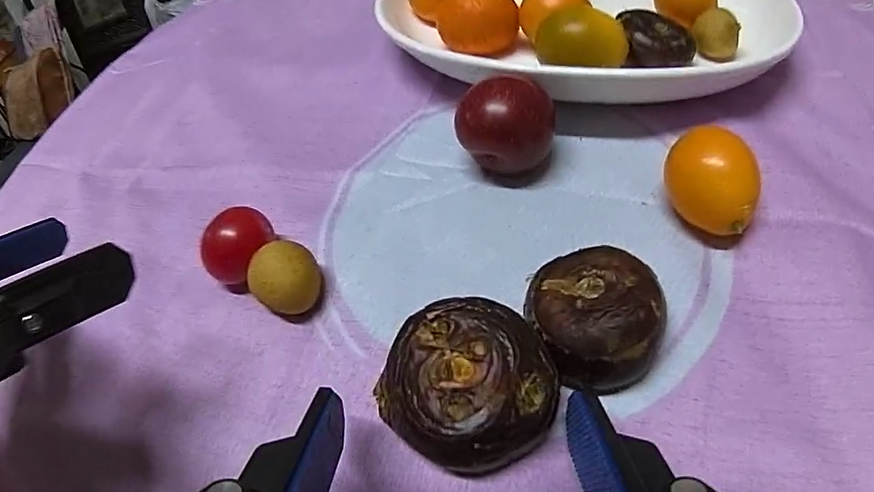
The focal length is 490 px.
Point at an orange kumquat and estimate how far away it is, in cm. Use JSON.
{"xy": [712, 180], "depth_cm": 14.2}
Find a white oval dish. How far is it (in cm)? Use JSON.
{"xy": [593, 84], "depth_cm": 17.7}
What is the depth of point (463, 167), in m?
0.200
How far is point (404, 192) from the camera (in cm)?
19.6
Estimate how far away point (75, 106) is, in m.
0.343
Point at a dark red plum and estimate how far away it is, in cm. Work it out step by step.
Location: (504, 124)
Opposite edges: (454, 121), (554, 132)
Size in the image = √((554 − 454)² + (132 − 121)²) = 101 px
Physical size ≈ 3.8 cm
Distance = focal length × physical size / size in the image = 490 × 3.8 / 101 = 18.4 cm
